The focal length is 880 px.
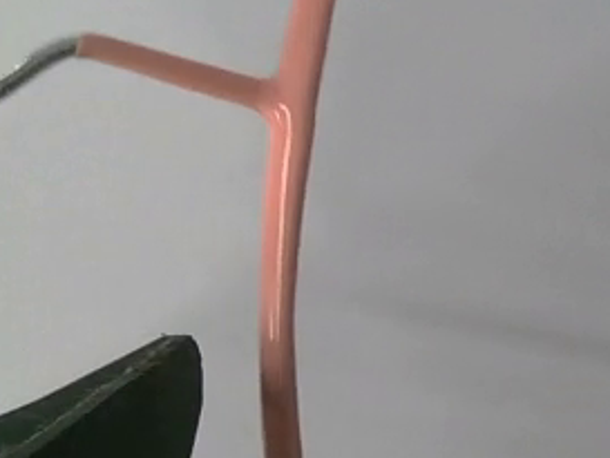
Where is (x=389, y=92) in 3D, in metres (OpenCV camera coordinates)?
(0.050, -0.080, 0.516)

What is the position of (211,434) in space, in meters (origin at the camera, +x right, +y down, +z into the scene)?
(-0.071, 0.160, 0.695)

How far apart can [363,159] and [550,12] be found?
0.143m

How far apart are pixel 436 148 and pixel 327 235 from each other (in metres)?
0.095

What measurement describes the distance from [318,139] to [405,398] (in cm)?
24.0

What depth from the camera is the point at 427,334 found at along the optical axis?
24.85 inches

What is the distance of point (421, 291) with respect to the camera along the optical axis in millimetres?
607

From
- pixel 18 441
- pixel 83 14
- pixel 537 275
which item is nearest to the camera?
pixel 18 441

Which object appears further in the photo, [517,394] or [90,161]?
[517,394]

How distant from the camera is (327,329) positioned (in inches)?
24.75

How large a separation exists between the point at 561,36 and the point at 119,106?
25.5 cm

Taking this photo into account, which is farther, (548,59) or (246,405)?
(246,405)

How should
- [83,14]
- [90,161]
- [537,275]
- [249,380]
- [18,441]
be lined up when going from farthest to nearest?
1. [249,380]
2. [537,275]
3. [90,161]
4. [83,14]
5. [18,441]

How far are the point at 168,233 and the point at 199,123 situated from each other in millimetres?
84

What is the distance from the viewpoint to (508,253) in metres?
0.586

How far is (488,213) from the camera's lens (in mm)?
566

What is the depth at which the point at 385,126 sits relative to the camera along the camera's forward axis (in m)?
0.529

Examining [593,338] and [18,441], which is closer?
[18,441]

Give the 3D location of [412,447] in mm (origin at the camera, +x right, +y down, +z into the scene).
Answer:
(88, 179, 708)

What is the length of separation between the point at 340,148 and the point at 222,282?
130 millimetres

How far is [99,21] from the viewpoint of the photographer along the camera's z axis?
1.615 feet

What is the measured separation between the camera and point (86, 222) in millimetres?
571

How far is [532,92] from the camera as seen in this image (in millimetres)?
513
